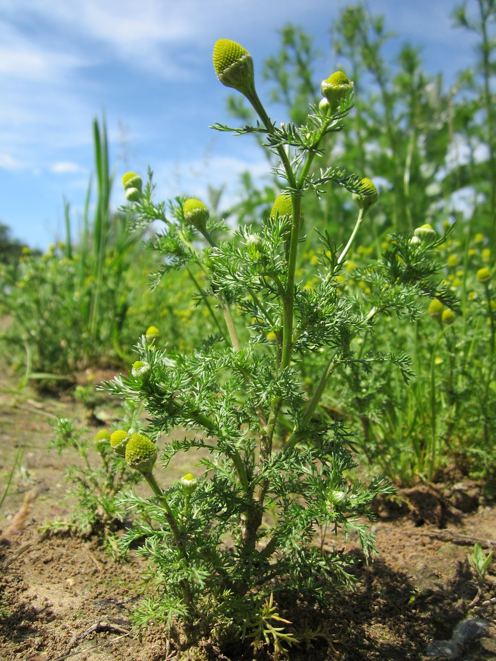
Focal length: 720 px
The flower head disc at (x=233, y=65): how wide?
0.6 centimetres

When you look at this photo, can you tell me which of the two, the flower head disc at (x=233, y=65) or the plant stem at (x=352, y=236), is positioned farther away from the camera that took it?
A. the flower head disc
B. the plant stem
B.

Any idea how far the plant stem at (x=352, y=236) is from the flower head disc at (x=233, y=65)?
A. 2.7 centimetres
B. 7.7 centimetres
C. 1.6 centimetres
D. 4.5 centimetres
D.

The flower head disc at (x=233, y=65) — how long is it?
1.0 centimetres

